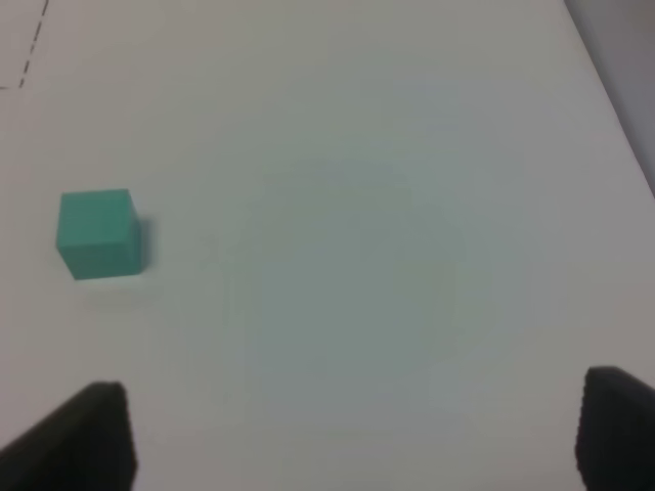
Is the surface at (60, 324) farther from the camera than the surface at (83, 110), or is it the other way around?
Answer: The surface at (83, 110) is the farther one.
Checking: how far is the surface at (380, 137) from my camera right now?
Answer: 0.491 m or so.
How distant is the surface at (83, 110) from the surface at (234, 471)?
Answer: Close to 0.306 m.
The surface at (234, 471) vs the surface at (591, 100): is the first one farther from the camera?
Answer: Nope
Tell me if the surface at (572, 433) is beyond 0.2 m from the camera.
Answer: Yep
